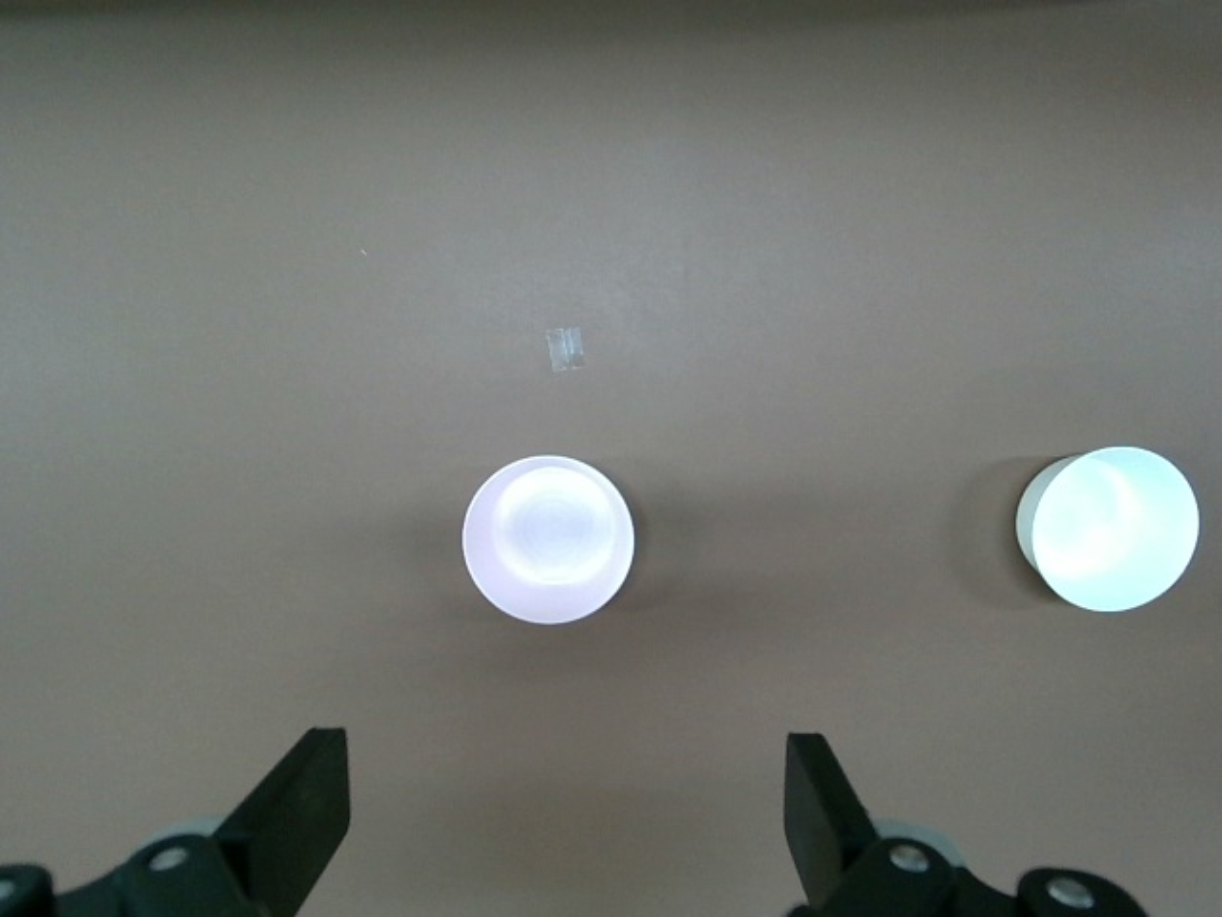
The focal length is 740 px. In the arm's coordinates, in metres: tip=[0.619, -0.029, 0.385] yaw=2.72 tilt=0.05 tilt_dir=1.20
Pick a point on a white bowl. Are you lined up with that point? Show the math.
White bowl: at (548, 539)
Spot straight below the gripper: (601, 482)
Gap right in the image: about -0.042 m
Gap up in the image: about -0.046 m
Image right, in the arm's axes = (cos(yaw), sin(yaw)) = (cos(2.72), sin(2.72)) = (-0.912, 0.409)
Image up, in the arm's axes = (-sin(yaw), cos(yaw)) = (-0.409, -0.912)
Move = gap right * image right + gap up * image up = -0.042 * (-0.912, 0.409) + (-0.046) * (-0.409, -0.912) = (0.057, 0.025) m
New position = tip + move = (0.619, -0.029) + (0.057, 0.025) = (0.676, -0.004) m
Distance to move = sqrt(0.057^2 + 0.025^2) = 0.062 m
Lined up (within 0.02 m)? 0.062 >= 0.02, so no
